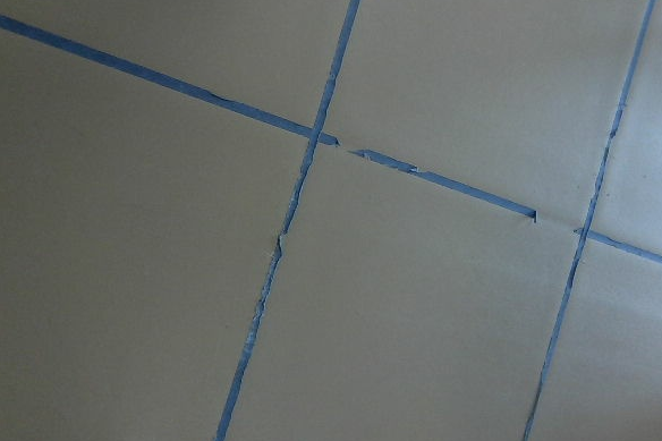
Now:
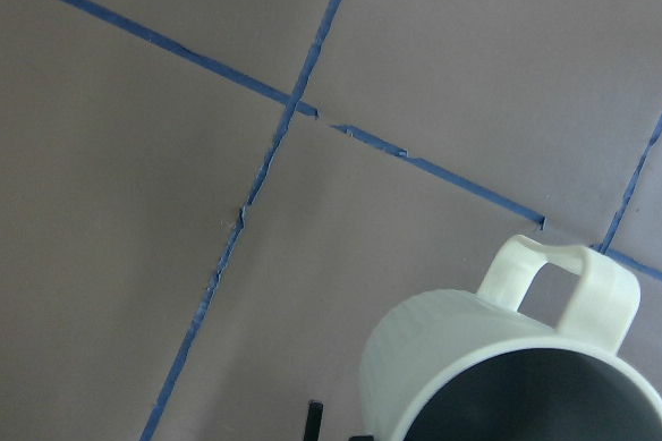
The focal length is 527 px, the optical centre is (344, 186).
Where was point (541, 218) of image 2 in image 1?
[533, 212]
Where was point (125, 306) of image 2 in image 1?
[180, 346]
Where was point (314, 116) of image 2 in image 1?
[335, 144]
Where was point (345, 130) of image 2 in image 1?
[362, 155]
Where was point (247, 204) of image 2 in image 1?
[283, 233]
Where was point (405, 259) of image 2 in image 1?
[424, 264]
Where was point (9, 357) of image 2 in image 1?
[73, 414]
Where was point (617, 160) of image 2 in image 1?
[587, 154]
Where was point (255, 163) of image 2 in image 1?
[287, 194]
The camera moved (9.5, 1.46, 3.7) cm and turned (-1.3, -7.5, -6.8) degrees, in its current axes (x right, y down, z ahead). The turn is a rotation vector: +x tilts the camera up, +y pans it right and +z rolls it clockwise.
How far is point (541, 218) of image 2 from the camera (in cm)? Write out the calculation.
Same point in image 1: (533, 212)
Lens distortion: small
With the camera's turn undone = (533, 212) rotated by (1.3, 7.5, 6.8) degrees = (611, 229)
Disparity in x = 611 - 541 = 70 px
Pixels from centre = 611 - 344 = 267 px
Depth = (focal length × move right - pixels from centre × move ahead) / disparity = (527 × 9.5 - 267 × 3.7) / 70 = (5006.5 - 987.9) / 70 = 4018.6 / 70 = 57.4 cm
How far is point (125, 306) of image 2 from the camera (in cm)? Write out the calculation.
Same point in image 1: (180, 346)
Lens distortion: small
With the camera's turn undone = (180, 346) rotated by (1.3, 7.5, 6.8) degrees = (238, 312)
Disparity in x = 238 - 125 = 113 px
Pixels from centre = 238 - 344 = -106 px
Depth = (focal length × move right - pixels from centre × move ahead) / disparity = (527 × 9.5 - (-106) × 3.7) / 113 = (5006.5 - (-392.2)) / 113 = 5398.7 / 113 = 47.8 cm
